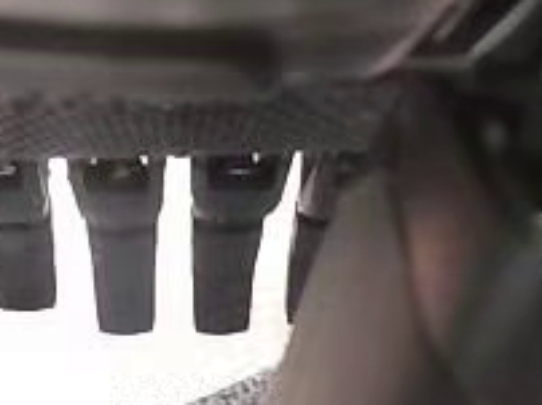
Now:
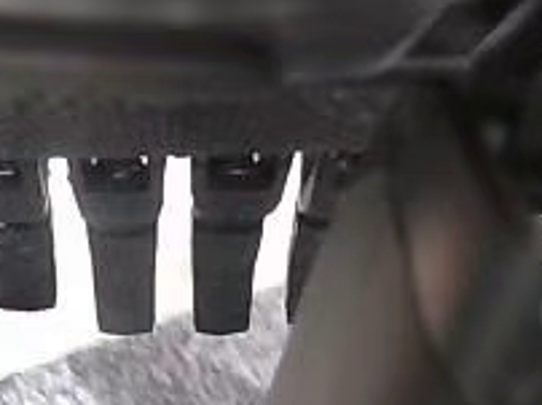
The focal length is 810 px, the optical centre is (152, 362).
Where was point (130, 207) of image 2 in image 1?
on the gripper
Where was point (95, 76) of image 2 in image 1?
on the gripper
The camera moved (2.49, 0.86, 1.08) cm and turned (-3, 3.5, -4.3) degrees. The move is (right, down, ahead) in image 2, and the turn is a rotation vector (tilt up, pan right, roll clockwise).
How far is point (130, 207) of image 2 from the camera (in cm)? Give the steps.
Same point in image 1: it moves with the camera, so can't triangulate
Depth ≈ 15.7 cm
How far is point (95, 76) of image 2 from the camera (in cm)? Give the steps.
Same point in image 1: it moves with the camera, so can't triangulate
Depth ≈ 6.6 cm
